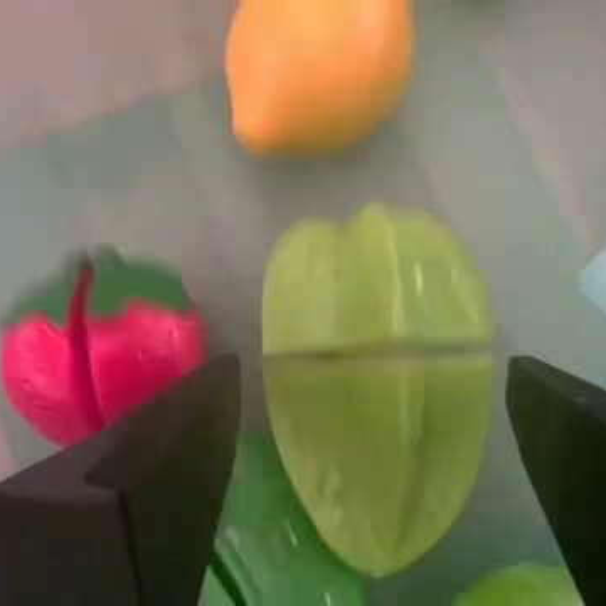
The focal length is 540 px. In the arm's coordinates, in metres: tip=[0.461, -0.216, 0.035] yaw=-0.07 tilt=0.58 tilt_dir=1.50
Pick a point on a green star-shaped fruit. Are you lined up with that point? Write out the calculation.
Green star-shaped fruit: at (377, 379)
Going straight down, the gripper lands at: (368, 390)
Error right in the image ≈ 0.001 m
Error up in the image ≈ 0.001 m
Image right, in the arm's axes = (cos(yaw), sin(yaw)) = (cos(-0.07), sin(-0.07)) = (0.998, -0.070)
Image up, in the arm's axes = (-sin(yaw), cos(yaw)) = (0.070, 0.998)
Move = error right × image right + error up × image up = 0.001 × (0.998, -0.070) + 0.001 × (0.070, 0.998) = (0.001, 0.001) m
Target = tip + move = (0.461, -0.216) + (0.001, 0.001) = (0.462, -0.215) m
Length of the move = √(0.001² + 0.001²) = 0.001 m
Lined up (within 0.02 m)? 0.001 < 0.02, so yes
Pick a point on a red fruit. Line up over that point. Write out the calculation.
Red fruit: at (98, 364)
Going straight down, the gripper lands at: (368, 390)
Error right in the image ≈ -0.053 m
Error up in the image ≈ 0.004 m
Image right, in the arm's axes = (cos(yaw), sin(yaw)) = (cos(-0.07), sin(-0.07)) = (0.998, -0.070)
Image up, in the arm's axes = (-sin(yaw), cos(yaw)) = (0.070, 0.998)
Move = error right × image right + error up × image up = -0.053 × (0.998, -0.070) + 0.004 × (0.070, 0.998) = (-0.053, 0.008) m
Target = tip + move = (0.461, -0.216) + (-0.053, 0.008) = (0.408, -0.208) m
Length of the move = √((-0.053)² + 0.008²) = 0.054 m
Lined up already (within 0.02 m)? 0.054 ≥ 0.02, so no
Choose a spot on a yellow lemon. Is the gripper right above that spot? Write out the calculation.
Yellow lemon: at (317, 68)
Going straight down, the gripper lands at: (368, 390)
Error right in the image ≈ -0.011 m
Error up in the image ≈ 0.069 m
Image right, in the arm's axes = (cos(yaw), sin(yaw)) = (cos(-0.07), sin(-0.07)) = (0.998, -0.070)
Image up, in the arm's axes = (-sin(yaw), cos(yaw)) = (0.070, 0.998)
Move = error right × image right + error up × image up = -0.011 × (0.998, -0.070) + 0.069 × (0.070, 0.998) = (-0.006, 0.070) m
Target = tip + move = (0.461, -0.216) + (-0.006, 0.070) = (0.455, -0.146) m
Length of the move = √((-0.006)² + 0.070²) = 0.070 m
Lined up (within 0.02 m)? 0.070 ≥ 0.02, so no
